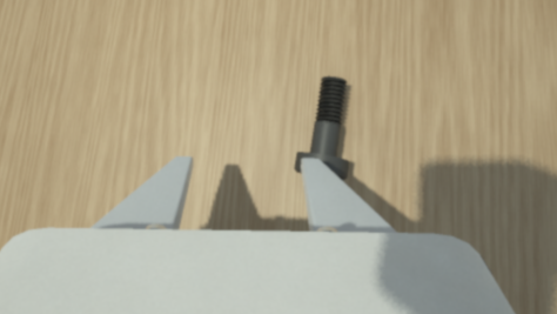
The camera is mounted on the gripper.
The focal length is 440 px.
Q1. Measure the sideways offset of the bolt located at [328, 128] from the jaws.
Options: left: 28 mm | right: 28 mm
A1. right: 28 mm

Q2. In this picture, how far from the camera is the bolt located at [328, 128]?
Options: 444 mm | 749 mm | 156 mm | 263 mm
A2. 156 mm

